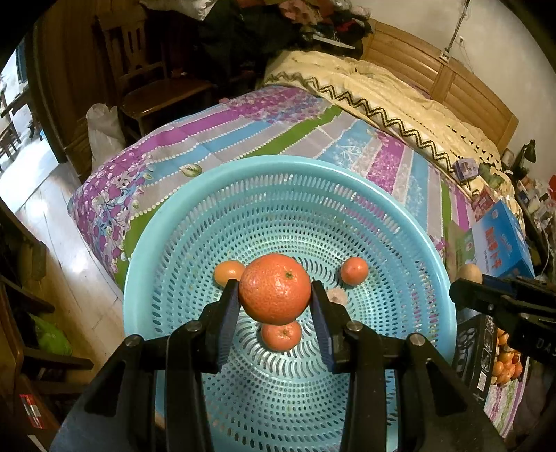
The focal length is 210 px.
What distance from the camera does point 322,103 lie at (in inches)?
25.50

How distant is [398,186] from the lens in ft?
1.548

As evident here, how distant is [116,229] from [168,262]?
0.578 ft

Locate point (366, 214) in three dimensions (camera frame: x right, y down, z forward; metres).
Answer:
(0.128, -0.025, 0.288)

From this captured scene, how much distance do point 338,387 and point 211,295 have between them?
0.198m

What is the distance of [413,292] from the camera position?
24.3cm

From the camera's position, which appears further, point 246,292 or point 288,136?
point 288,136

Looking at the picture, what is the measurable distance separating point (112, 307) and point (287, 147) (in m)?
0.830

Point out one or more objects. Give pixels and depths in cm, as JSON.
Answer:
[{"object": "wooden chair", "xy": [145, 80], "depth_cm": 77.0}, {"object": "cream quilt", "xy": [400, 101], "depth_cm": 73.9}, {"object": "round blue perforated basket", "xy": [180, 223], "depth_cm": 19.3}]

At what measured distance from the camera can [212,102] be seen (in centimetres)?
88.6

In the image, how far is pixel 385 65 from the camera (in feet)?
3.646

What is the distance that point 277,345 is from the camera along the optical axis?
20.9 cm

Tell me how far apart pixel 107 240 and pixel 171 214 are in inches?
7.73

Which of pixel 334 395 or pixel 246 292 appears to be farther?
pixel 334 395

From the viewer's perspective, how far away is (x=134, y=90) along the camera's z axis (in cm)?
74.1

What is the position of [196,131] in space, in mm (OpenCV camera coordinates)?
(-190, -234, 436)

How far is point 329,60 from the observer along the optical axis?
787 millimetres

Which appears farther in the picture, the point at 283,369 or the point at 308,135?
the point at 308,135
